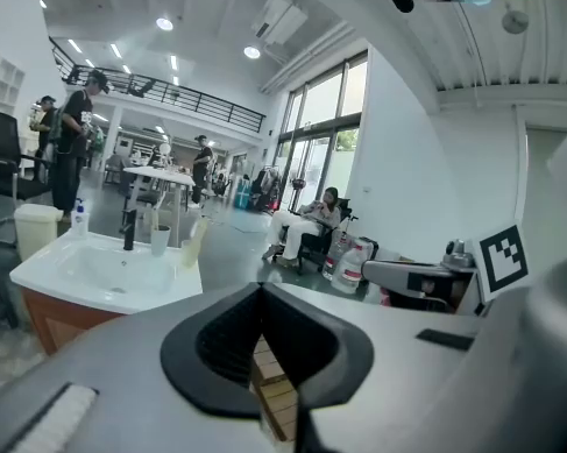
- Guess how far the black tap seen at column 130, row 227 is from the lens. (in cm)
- 53.9 centimeters
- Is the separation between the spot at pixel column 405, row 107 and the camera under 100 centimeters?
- no
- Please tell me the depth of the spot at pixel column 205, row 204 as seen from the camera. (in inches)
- 162.2 inches
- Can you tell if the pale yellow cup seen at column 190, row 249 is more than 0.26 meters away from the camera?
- yes
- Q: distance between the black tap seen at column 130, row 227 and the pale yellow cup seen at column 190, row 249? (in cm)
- 25.7 centimeters
